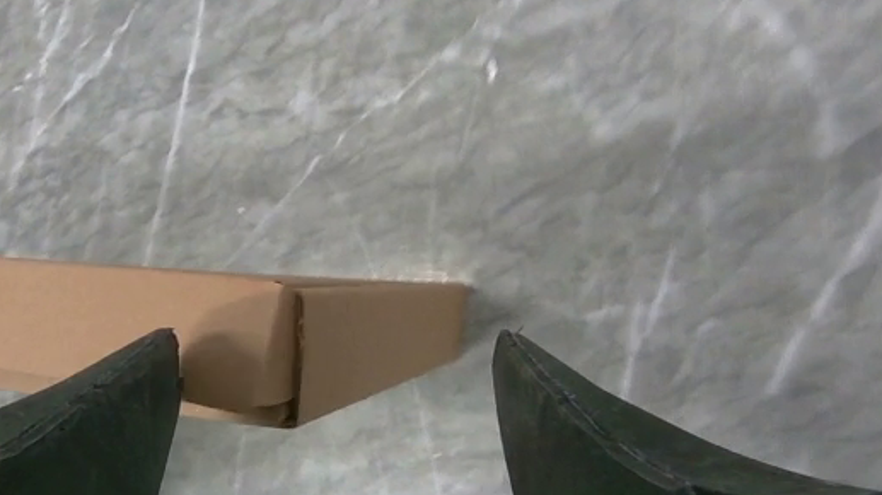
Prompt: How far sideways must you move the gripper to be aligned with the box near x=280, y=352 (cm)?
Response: 1.2 cm left.

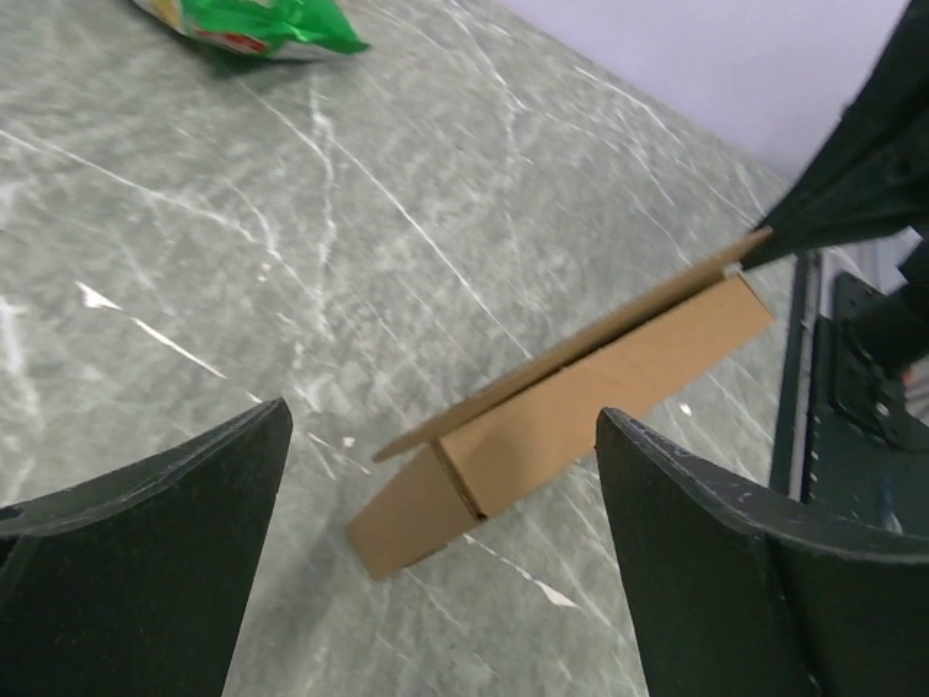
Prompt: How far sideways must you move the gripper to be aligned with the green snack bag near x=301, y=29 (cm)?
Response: 12.8 cm left.

